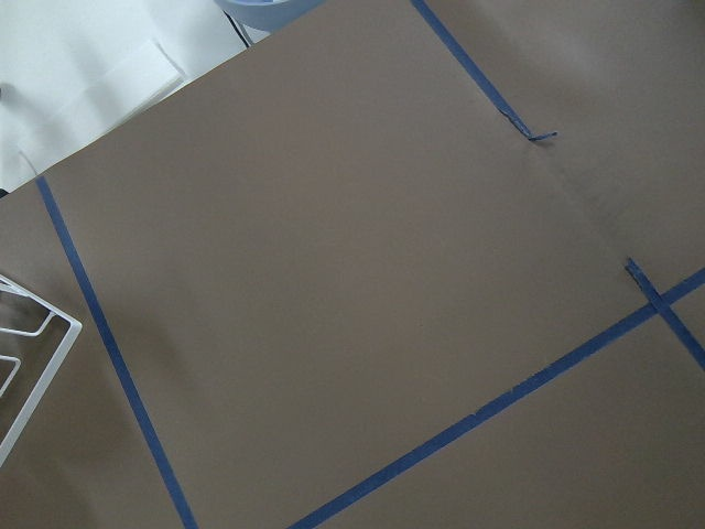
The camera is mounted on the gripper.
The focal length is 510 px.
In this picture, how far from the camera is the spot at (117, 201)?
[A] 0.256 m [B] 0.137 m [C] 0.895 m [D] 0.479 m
D
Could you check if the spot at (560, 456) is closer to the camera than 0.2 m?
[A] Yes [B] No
B
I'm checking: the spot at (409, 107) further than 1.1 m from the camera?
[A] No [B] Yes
A
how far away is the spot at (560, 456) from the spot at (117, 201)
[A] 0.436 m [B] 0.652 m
A
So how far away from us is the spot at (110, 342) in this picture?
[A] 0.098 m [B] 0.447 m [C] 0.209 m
B
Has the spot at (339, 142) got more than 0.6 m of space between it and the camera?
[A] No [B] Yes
A
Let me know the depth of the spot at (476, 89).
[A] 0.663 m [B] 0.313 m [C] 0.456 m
C
